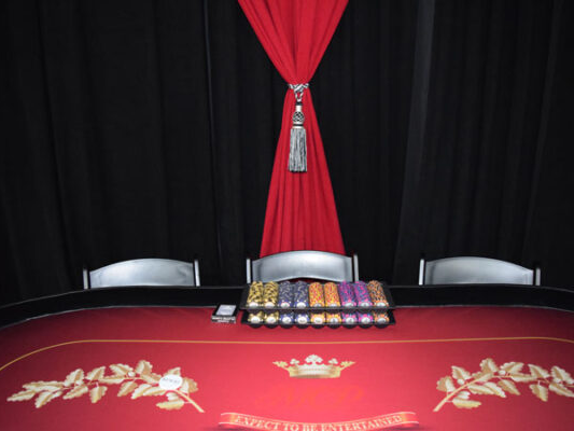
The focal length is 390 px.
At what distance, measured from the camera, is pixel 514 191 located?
110 inches

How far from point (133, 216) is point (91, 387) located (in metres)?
1.95

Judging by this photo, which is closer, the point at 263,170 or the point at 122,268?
the point at 122,268

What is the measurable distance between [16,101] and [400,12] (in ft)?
8.54

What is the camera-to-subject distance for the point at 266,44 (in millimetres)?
2540

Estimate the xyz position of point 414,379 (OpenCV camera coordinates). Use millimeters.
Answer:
(328, 425, 1030)

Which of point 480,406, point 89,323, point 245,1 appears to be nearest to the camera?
point 480,406

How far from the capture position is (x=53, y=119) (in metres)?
2.56

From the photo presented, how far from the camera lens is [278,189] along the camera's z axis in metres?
2.66

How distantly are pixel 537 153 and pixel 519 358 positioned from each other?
2.08 meters

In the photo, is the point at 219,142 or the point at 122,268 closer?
the point at 122,268

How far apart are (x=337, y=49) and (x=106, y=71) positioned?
5.14 feet

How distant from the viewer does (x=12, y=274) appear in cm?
271

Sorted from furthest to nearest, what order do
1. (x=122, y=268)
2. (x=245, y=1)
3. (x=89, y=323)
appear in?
1. (x=245, y=1)
2. (x=122, y=268)
3. (x=89, y=323)

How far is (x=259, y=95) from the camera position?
2699 millimetres

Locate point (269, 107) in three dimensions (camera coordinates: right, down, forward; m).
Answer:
(-0.12, -0.74, 2.70)

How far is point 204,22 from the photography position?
101 inches

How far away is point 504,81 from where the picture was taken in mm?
2704

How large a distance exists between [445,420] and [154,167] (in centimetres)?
236

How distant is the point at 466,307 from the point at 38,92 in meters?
2.76

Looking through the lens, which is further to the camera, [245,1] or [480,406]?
[245,1]

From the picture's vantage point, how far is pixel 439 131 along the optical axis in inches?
107

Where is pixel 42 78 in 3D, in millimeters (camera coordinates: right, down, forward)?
(-1603, -900, 2547)
